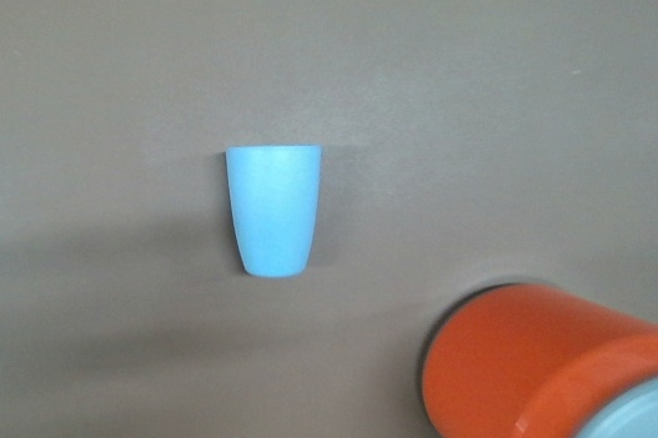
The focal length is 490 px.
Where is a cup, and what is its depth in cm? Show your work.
Pixel: (274, 179)
Edge pixels: (274, 146), (274, 276)
Apparent span = 276 - 146 = 130 px
Actual span ≈ 10.6 cm
Depth = focal length × actual span / apparent span = 490 × 10.6 / 130 = 40.0 cm
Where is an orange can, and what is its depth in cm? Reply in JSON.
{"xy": [526, 360], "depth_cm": 34.2}
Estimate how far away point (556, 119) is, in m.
0.428
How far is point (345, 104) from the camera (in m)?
0.423
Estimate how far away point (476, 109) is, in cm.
42.6
